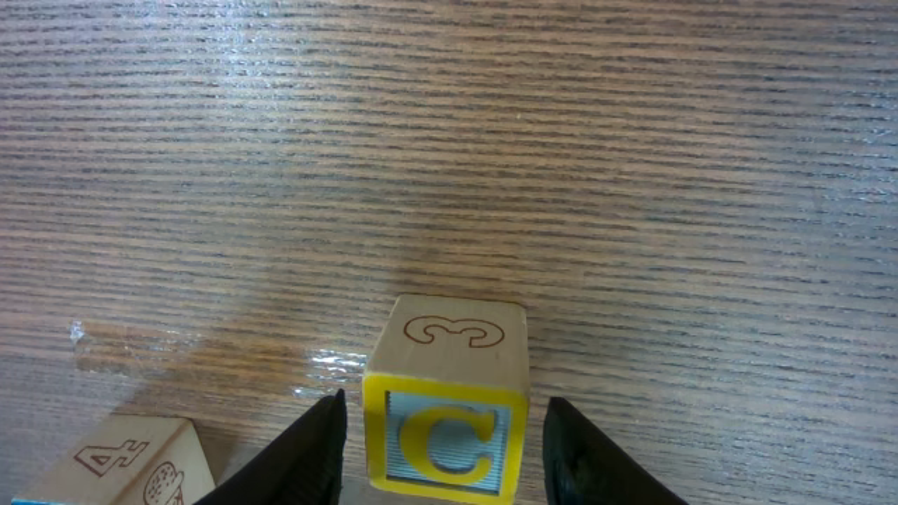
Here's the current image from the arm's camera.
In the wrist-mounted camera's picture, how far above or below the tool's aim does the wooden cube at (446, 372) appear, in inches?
Up: 0.7 inches

